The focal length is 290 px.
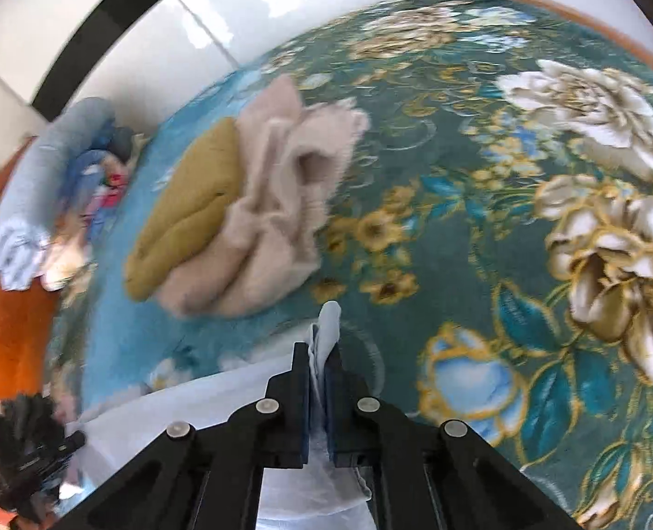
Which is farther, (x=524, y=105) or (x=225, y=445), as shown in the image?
(x=524, y=105)

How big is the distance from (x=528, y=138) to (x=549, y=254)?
0.139 meters

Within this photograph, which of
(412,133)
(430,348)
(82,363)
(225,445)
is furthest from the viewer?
(82,363)

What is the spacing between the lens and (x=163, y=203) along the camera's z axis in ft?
1.056

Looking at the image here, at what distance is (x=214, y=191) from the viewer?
28.2 cm

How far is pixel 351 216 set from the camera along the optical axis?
27.5 cm

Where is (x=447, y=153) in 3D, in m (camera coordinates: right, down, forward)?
(0.124, -0.114, 0.257)

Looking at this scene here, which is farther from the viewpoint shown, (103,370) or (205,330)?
(103,370)

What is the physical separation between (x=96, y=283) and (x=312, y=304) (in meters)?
0.702

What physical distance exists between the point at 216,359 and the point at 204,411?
0.093 m

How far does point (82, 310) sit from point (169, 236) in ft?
1.980

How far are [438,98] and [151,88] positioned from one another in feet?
4.649

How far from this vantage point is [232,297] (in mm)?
270

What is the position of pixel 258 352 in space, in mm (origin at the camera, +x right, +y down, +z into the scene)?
(-63, 81, 250)

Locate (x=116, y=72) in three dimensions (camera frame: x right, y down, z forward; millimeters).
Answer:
(-1033, -994, 877)

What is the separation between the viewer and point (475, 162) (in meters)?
0.236

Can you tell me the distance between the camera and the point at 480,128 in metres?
0.252

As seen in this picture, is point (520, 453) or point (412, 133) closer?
point (520, 453)

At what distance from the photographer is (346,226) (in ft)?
0.893

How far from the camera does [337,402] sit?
0.279 feet

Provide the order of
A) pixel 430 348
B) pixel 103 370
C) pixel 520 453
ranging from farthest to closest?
pixel 103 370 > pixel 430 348 > pixel 520 453

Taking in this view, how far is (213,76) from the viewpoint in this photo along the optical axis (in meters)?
1.089

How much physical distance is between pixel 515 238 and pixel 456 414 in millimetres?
138
